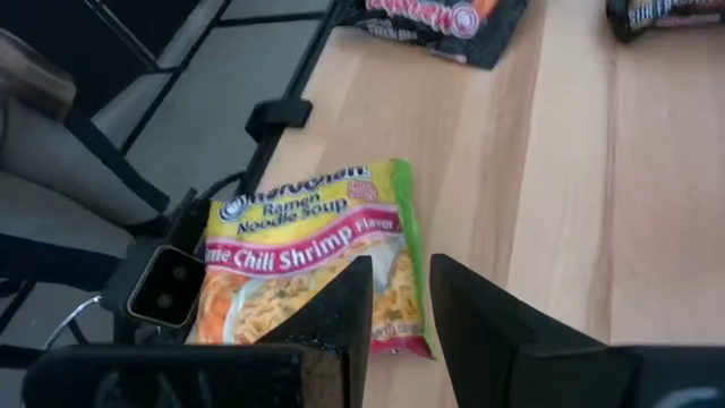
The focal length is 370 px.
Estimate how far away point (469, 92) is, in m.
0.263
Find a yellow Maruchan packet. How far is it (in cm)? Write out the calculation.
Location: (288, 234)
Endpoints: (206, 245), (421, 258)
Span in the image = √((421 − 206)² + (258 − 245)²) = 215 px
Physical span ≈ 12.7 cm
Distance = focal length × physical span / span in the image = 370 × 12.7 / 215 = 21.9 cm
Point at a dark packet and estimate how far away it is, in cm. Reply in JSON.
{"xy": [461, 28], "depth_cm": 27.1}
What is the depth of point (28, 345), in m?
1.339
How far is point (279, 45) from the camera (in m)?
1.792
